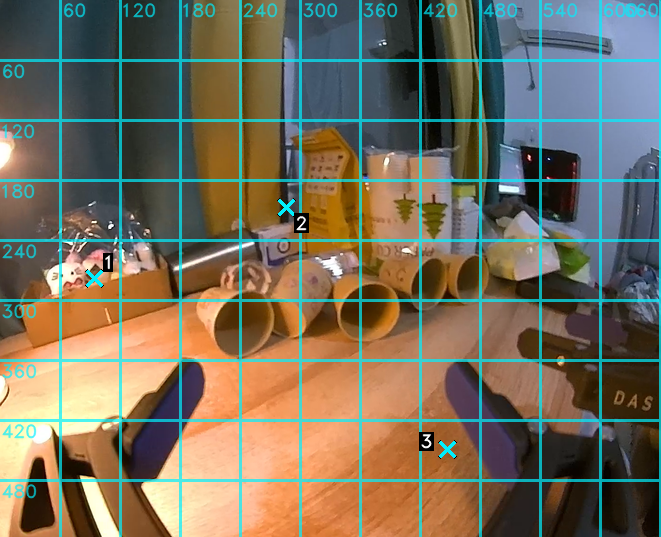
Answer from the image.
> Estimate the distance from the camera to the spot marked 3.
6.8 in
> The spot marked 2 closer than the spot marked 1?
nope
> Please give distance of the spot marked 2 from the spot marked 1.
17.8 in
